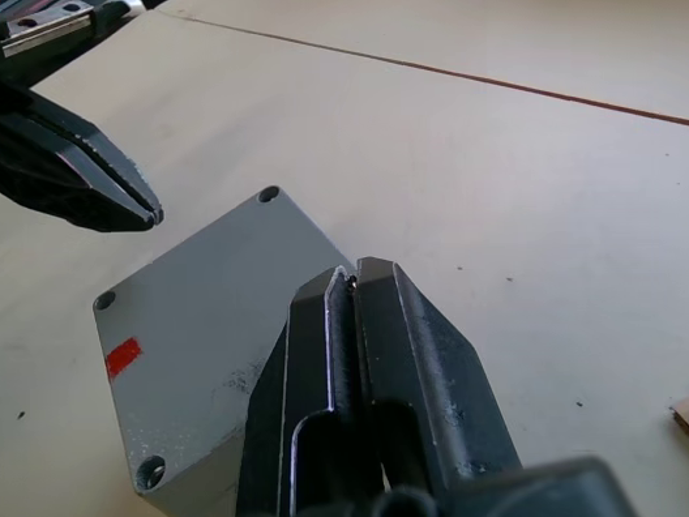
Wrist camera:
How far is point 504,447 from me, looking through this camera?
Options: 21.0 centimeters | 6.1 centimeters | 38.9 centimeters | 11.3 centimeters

6.1 centimeters

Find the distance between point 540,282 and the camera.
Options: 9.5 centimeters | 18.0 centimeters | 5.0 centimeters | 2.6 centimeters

18.0 centimeters

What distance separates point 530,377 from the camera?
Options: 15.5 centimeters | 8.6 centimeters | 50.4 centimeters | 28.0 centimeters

15.5 centimeters

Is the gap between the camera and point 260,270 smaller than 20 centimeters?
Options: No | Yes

Yes

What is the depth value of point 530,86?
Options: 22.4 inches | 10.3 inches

10.3 inches

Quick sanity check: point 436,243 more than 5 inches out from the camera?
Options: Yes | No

Yes

